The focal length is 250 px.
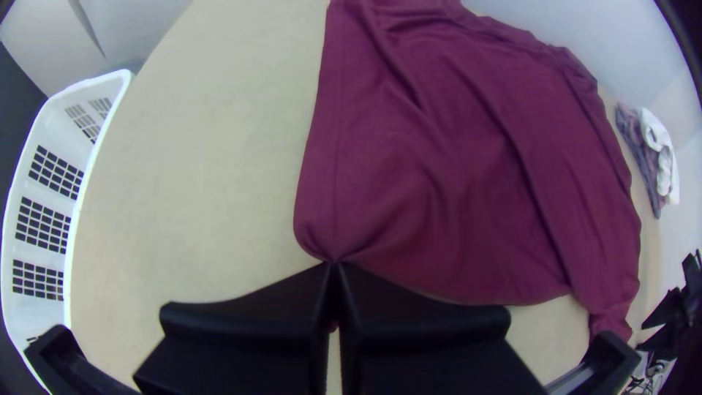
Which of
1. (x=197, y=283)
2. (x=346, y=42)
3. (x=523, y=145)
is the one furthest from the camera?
(x=346, y=42)

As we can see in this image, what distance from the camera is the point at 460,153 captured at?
212mm

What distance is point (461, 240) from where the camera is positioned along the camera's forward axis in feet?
0.626

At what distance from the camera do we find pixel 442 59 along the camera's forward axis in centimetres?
24.7

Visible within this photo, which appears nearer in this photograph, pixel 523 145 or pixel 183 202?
pixel 183 202

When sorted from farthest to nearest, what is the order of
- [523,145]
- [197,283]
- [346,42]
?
[346,42] > [523,145] > [197,283]

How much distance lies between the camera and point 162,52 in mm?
256

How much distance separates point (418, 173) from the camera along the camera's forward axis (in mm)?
202

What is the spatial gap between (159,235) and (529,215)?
355 mm

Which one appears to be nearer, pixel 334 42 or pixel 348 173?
pixel 348 173

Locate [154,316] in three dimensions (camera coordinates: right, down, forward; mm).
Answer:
(-155, 99, 162)

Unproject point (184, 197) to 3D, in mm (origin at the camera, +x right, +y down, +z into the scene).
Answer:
(-130, -4, 194)

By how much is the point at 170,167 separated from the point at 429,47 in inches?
12.61

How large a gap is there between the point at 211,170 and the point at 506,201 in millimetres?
277

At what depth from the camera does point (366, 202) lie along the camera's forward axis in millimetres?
191

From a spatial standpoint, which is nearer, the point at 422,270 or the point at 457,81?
the point at 422,270

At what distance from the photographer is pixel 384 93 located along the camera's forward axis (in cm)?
22.9

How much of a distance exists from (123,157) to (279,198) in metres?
0.197

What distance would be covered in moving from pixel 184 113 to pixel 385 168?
21.1cm

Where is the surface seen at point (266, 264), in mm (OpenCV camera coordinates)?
(-50, 47, 181)

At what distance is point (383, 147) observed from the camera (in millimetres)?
207

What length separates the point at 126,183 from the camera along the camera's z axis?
19.6cm

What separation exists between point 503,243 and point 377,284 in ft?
0.610
